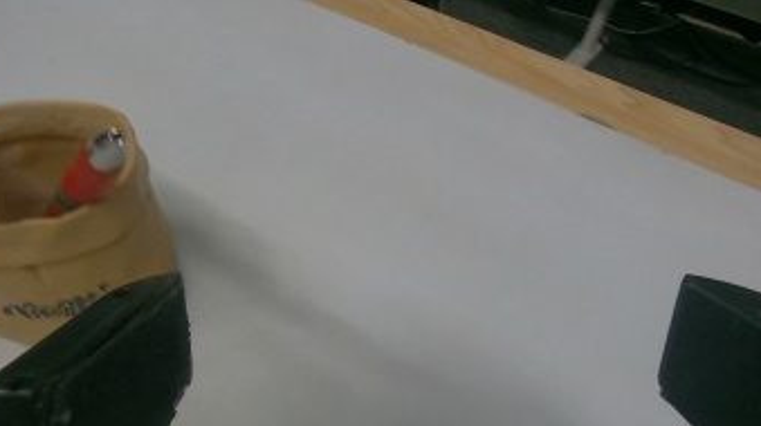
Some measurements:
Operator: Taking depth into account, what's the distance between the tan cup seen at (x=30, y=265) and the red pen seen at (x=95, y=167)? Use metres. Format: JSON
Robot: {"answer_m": 0.044}
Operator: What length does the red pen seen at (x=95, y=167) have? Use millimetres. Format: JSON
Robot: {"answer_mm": 31}
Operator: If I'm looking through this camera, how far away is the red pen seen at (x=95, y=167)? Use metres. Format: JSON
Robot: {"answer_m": 0.155}
